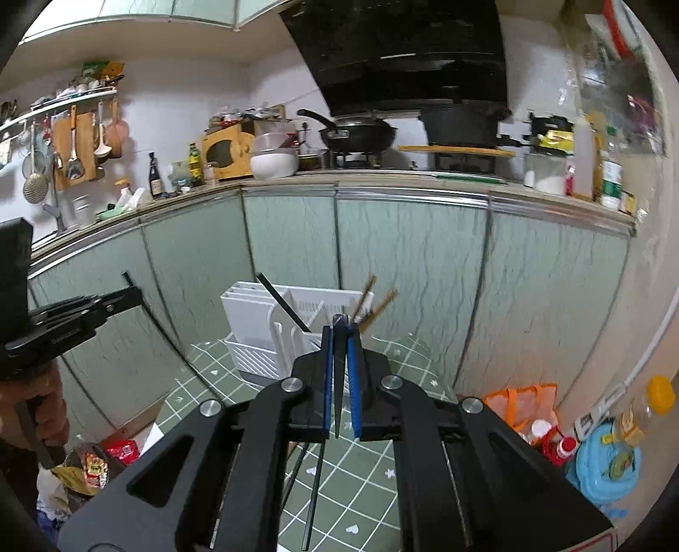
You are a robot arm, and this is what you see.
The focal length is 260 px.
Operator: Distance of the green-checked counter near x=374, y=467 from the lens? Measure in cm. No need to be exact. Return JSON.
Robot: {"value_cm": 29}
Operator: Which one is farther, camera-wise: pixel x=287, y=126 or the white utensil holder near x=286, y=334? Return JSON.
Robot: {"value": "pixel x=287, y=126"}
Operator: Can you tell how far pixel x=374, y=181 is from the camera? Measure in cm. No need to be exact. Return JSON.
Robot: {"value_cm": 69}
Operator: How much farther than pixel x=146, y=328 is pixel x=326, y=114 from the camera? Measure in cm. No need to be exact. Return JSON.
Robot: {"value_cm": 53}
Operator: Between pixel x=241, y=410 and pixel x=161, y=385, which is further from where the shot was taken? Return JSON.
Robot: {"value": "pixel x=161, y=385"}
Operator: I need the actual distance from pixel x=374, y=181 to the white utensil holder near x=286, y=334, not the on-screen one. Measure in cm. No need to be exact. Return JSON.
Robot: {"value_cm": 50}
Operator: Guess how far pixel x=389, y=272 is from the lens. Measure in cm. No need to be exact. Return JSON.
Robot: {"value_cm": 77}
